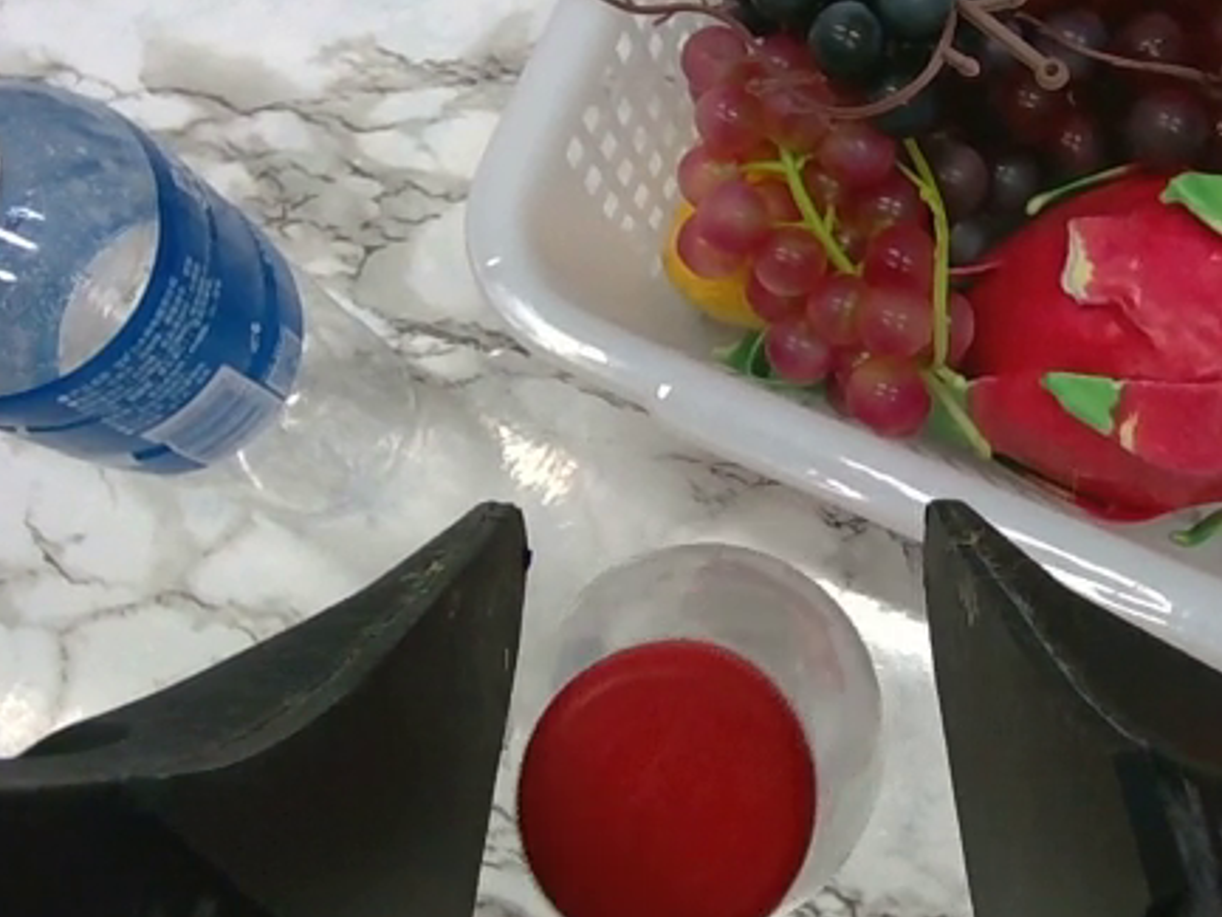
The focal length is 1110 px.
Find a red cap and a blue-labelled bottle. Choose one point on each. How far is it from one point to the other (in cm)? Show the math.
Red cap: at (673, 797), depth ≈ 10.9 cm
Blue-labelled bottle: at (71, 283), depth ≈ 18.5 cm
Offset in the image plane ≈ 12.3 cm
Depth offset = 18.5 − 10.9 = 7.6 cm
Total distance = √(offset in the image plane² + depth offset²) = √(12.3² + 7.6²) = 14.5 cm
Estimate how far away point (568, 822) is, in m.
0.109
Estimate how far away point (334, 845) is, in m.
0.083
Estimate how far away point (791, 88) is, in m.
0.269
